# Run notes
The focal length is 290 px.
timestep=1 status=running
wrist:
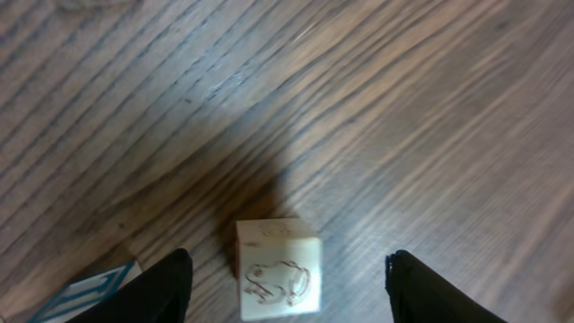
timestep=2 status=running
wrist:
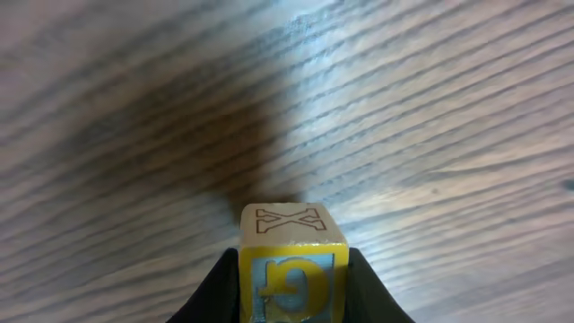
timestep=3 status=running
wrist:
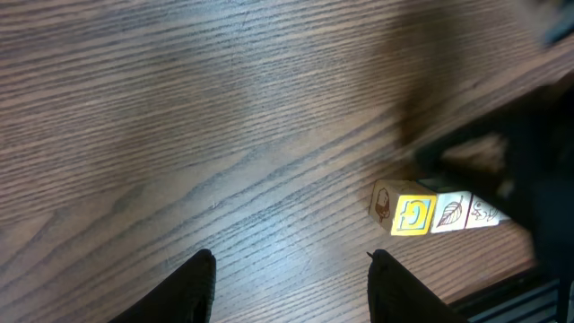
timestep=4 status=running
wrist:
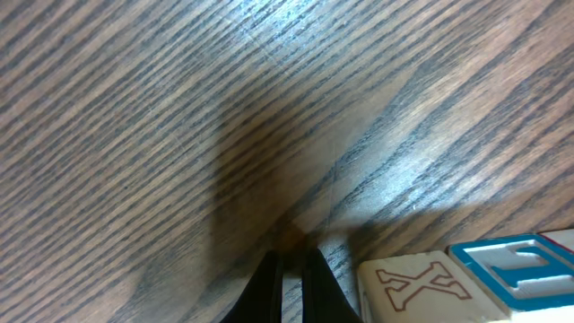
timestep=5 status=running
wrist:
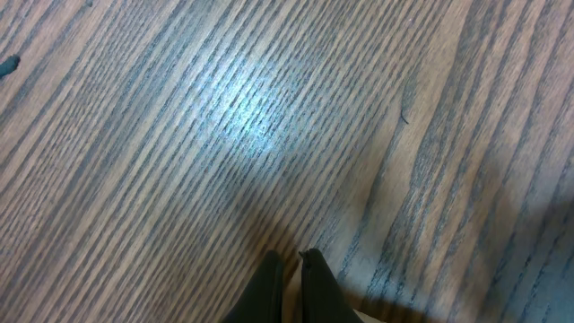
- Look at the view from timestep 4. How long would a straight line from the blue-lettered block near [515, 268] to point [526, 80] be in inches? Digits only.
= 2.1
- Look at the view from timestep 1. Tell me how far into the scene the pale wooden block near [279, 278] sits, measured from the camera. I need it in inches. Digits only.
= 4.2
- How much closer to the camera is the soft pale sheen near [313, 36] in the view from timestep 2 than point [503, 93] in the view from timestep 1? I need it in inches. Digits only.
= 1.9
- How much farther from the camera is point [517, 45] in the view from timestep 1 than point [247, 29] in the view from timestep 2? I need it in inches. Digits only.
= 2.0
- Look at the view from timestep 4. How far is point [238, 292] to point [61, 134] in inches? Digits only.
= 2.9
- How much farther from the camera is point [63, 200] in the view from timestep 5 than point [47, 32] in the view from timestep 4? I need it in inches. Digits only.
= 1.1
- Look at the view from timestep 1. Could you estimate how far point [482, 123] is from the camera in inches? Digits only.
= 6.1
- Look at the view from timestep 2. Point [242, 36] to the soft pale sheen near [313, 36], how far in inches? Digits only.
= 1.0
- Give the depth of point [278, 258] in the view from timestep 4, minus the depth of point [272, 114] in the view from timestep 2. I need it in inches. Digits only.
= -1.1
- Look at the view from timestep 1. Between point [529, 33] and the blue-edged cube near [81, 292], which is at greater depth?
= point [529, 33]
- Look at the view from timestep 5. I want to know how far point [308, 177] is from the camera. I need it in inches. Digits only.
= 4.2
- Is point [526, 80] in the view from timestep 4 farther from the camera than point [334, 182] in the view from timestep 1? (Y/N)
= N
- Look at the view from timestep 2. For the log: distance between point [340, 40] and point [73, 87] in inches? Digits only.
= 3.9
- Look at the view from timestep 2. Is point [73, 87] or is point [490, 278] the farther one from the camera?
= point [490, 278]
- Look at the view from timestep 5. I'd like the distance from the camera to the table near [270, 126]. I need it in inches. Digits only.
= 4.3
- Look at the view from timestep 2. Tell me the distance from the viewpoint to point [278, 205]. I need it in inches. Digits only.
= 4.2
